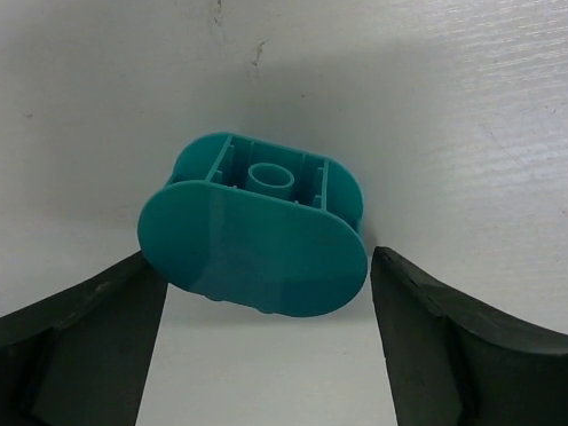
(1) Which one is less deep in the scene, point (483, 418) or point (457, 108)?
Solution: point (483, 418)
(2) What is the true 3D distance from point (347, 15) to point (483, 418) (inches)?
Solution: 3.7 in
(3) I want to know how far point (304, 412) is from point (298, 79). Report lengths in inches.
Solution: 6.0 in
